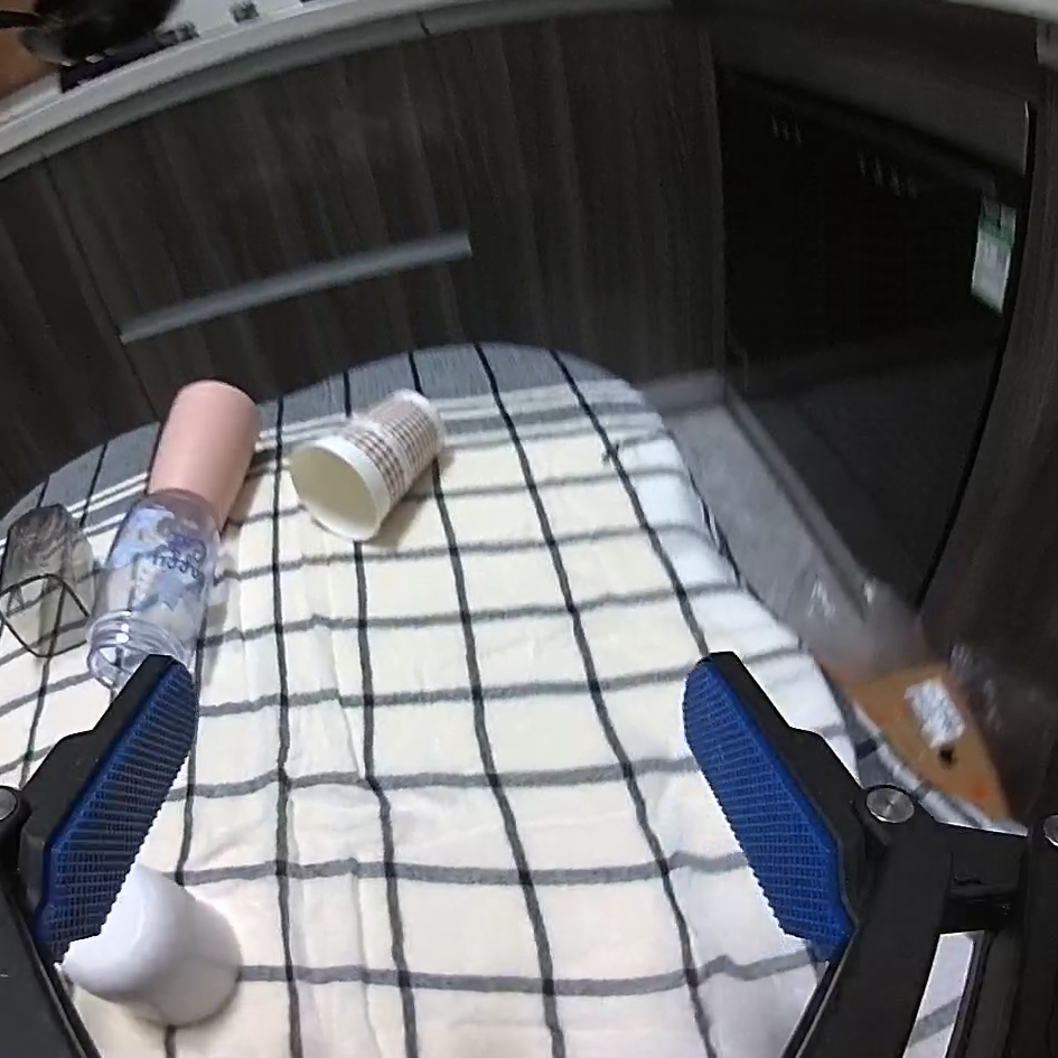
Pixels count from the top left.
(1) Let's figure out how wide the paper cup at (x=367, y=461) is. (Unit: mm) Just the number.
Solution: 62
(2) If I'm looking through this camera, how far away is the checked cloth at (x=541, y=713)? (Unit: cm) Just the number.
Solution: 31.4
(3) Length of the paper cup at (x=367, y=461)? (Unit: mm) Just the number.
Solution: 106
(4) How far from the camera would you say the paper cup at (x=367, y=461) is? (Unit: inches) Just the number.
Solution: 16.0
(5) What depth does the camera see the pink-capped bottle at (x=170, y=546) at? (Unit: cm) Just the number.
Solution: 38.0
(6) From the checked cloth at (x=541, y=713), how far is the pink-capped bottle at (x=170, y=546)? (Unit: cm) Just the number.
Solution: 22.8
